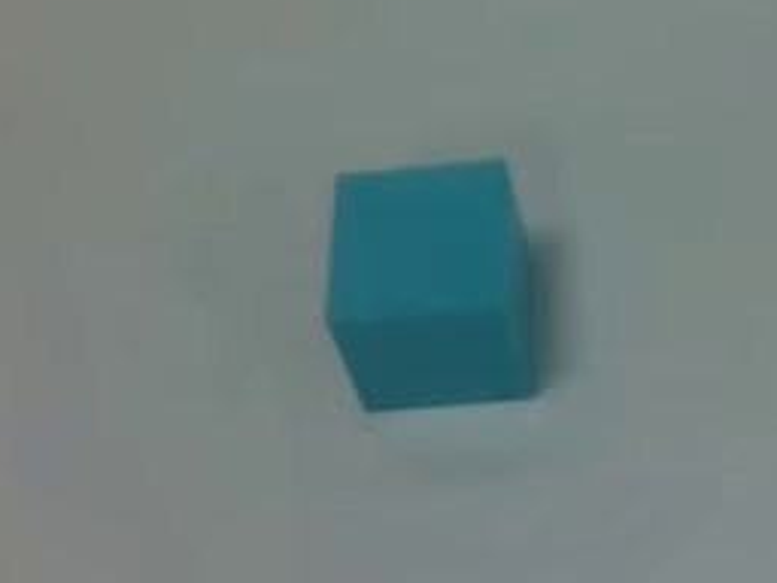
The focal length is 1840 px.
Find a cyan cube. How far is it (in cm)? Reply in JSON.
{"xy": [432, 280], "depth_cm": 39.2}
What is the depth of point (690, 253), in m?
0.434
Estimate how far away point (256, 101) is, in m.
0.479
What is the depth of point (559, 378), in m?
0.416
